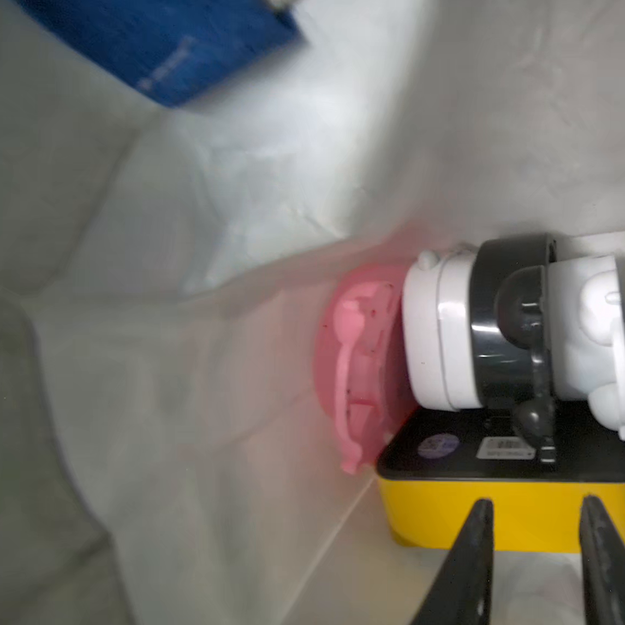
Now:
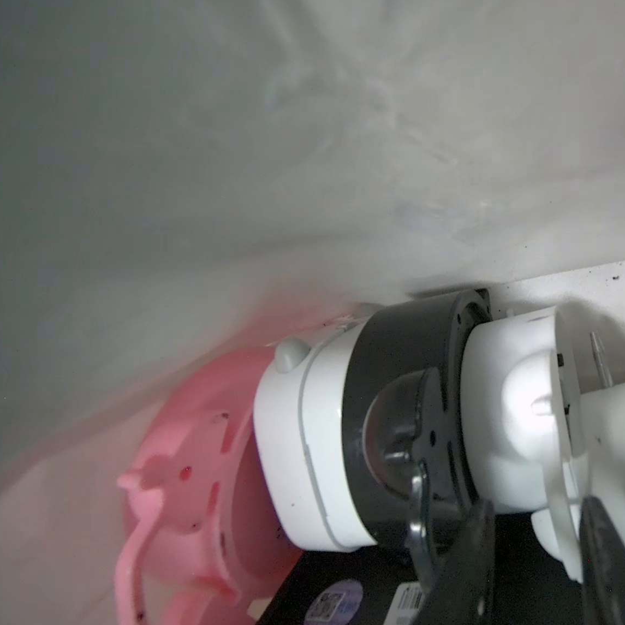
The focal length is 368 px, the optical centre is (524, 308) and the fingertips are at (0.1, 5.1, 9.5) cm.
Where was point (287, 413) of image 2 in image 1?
[427, 297]
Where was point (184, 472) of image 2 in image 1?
[372, 312]
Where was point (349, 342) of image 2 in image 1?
[468, 257]
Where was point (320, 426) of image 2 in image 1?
[451, 308]
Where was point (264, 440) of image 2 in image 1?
[408, 314]
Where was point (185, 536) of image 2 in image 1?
[365, 357]
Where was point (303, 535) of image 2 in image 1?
[425, 389]
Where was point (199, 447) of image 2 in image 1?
[379, 300]
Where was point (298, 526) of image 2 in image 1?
[423, 380]
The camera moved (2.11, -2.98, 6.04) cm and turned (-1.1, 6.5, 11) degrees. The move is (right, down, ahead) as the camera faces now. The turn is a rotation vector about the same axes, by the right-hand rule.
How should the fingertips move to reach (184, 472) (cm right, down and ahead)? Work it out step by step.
Match in image 1: (372, 312)
Lens distortion: small
With the camera's turn undone = (372, 312) rotated by (1.1, -6.5, -11) degrees = (324, 340)
Disparity in x = 324 - 184 = 140 px
Pixels from centre = 324 - 524 = -200 px
Depth = (focal length · move right - pixels from centre · move ahead) / disparity = (368 · 2.11 - (-200) · 6.04) / 140 = (776.48 - (-1208)) / 140 = 1984.48 / 140 = 14.2 cm
Right of the camera ≈ -13.2 cm
Down from the camera ≈ 5.9 cm
Offset = (right, down, depth) - fingertips = (-13.2, 5.9, 14.2) - (0.1, 5.1, 9.5) = (-13.3, 0.8, 4.7) cm
Would the fingertips close on that exact spot? no
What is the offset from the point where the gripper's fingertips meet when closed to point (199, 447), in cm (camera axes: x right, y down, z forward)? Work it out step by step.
Match in image 1: (379, 300)
Lens distortion: small
With the camera's turn undone = (379, 300) rotated by (1.1, -6.5, -11) degrees = (329, 326)
Disparity in x = 329 - 199 = 130 px
Pixels from centre = 329 - 524 = -195 px
Depth = (focal length · move right - pixels from centre · move ahead) / disparity = (368 · 2.11 - (-195) · 6.04) / 130 = (776.48 - (-1177.8)) / 130 = 1954.28 / 130 = 15.0 cm
Right of the camera ≈ -13.4 cm
Down from the camera ≈ 5.3 cm
Offset = (right, down, depth) - fingertips = (-13.4, 5.3, 15.0) - (0.1, 5.1, 9.5) = (-13.5, 0.2, 5.5) cm
Would the fingertips close on that exact spot? no
